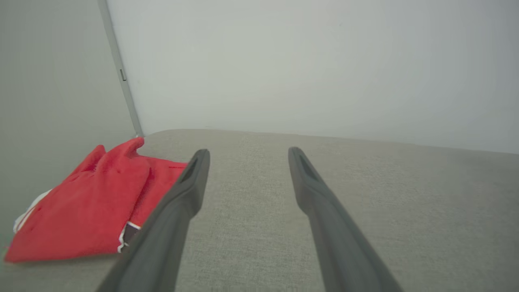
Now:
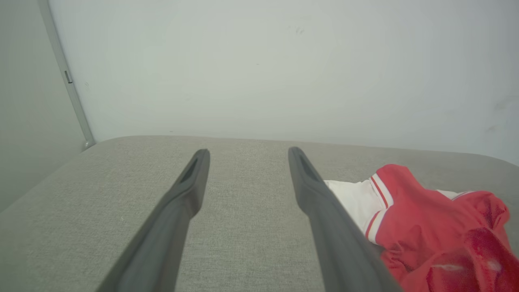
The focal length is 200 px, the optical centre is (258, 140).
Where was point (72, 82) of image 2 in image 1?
[126, 79]
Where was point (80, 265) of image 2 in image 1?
hidden
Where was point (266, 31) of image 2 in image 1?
[307, 26]
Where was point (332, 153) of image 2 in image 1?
[377, 149]
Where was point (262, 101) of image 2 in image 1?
[301, 97]
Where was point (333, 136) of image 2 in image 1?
[375, 134]
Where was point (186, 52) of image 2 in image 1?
[229, 50]
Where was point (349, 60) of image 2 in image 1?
[395, 53]
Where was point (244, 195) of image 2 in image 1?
[291, 184]
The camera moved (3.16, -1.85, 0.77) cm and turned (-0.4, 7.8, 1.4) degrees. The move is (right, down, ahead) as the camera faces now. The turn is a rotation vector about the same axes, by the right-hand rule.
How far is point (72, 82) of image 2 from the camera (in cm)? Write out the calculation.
Match in image 1: (126, 79)
Lens distortion: too large to triangulate
Depth by eye ≈ 57.3 cm
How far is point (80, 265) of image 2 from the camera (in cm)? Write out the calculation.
Match in image 1: hidden, so can't triangulate
Depth by eye ≈ 20.4 cm
